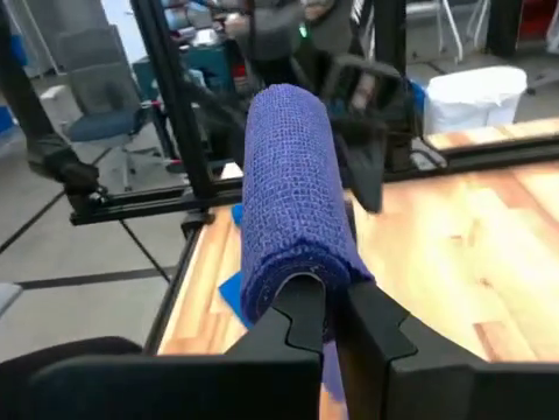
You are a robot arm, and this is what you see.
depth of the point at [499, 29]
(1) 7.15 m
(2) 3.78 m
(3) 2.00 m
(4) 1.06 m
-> (2) 3.78 m
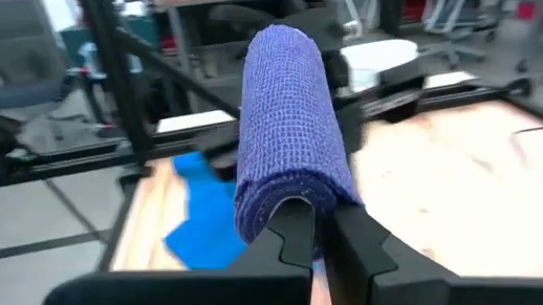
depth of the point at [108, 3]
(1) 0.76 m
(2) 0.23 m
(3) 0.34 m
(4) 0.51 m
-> (4) 0.51 m
